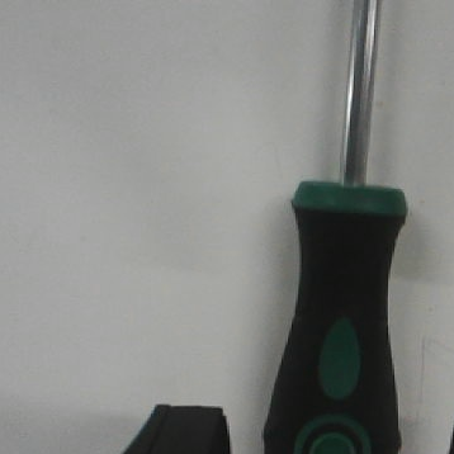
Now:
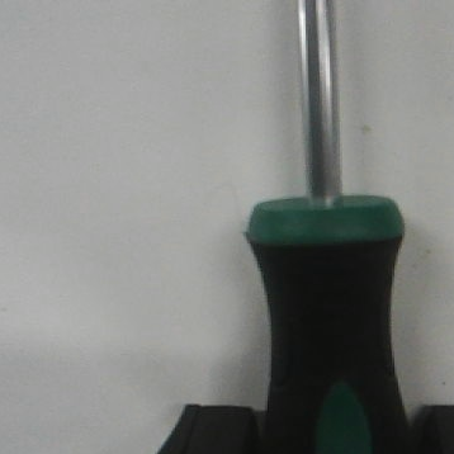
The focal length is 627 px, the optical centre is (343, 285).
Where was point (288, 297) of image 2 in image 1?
[305, 247]
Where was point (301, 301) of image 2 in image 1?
[314, 250]
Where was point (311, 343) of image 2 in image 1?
[320, 280]
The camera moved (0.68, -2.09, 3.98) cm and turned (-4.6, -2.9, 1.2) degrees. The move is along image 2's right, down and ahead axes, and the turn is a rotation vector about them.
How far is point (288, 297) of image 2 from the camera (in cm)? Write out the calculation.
In image 1: (305, 247)
Lens distortion: small
Corrected for the turn = (305, 247) rotated by (4.6, 2.9, -1.2) degrees = (335, 197)
Parallax in y = 197 - 297 = -100 px
Pixels from centre = 197 - 285 = -88 px
Depth = (focal length × move down - pixels from centre × move ahead) / parallax = (627 × (-2.09) - (-88) × 3.98) / (-100) = (-1310.43 - (-350.24)) / (-100) = -960.19 / (-100) = 9.6 cm
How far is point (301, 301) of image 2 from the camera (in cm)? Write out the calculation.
In image 1: (314, 250)
Lens distortion: small
Corrected for the turn = (314, 250) rotated by (4.6, 2.9, -1.2) degrees = (344, 200)
Parallax in y = 200 - 301 = -101 px
Pixels from centre = 200 - 285 = -85 px
Depth = (focal length × move down - pixels from centre × move ahead) / parallax = (627 × (-2.09) - (-85) × 3.98) / (-101) = (-1310.43 - (-338.3)) / (-101) = -972.13 / (-101) = 9.6 cm
